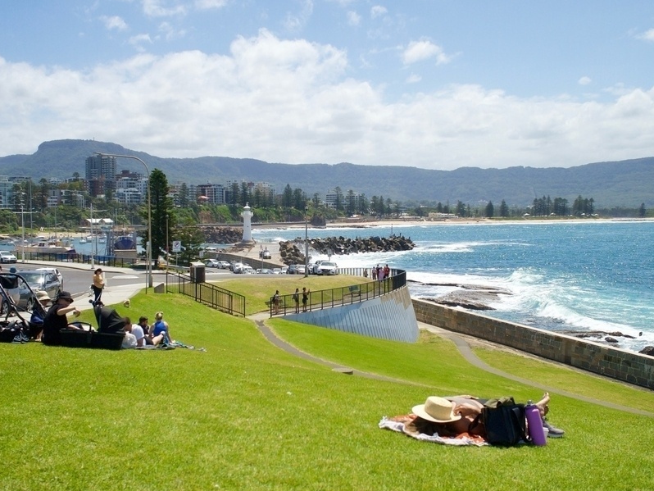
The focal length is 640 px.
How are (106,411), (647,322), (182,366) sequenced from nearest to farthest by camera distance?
(106,411) → (182,366) → (647,322)

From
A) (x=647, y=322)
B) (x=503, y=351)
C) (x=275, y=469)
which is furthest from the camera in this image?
(x=647, y=322)

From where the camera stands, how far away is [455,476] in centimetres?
774

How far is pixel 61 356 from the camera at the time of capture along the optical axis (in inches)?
490

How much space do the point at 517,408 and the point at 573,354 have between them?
21.2 m

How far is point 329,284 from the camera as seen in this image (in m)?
42.0

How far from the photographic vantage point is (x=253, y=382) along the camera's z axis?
12155 mm

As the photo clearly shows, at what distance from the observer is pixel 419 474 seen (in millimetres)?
7734

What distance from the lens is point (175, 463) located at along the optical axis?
24.3 ft

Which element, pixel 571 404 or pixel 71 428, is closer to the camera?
pixel 71 428

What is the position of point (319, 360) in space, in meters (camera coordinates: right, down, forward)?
(-0.25, 3.67, 20.51)

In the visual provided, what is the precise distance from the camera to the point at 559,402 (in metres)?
17.4

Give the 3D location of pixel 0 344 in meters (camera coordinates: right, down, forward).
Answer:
(-6.89, 2.10, 13.48)

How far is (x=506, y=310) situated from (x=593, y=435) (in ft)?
142

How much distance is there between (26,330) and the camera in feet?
46.4

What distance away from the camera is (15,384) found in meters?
10.2

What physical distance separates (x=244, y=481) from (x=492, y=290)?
62553mm

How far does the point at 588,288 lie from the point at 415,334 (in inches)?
1557

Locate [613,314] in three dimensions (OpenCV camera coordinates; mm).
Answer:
(22401, 5406, 50682)

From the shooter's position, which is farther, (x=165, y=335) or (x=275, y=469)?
(x=165, y=335)

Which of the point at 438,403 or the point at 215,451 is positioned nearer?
the point at 215,451

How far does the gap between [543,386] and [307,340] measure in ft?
28.6

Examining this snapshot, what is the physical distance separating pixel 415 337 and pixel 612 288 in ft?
134
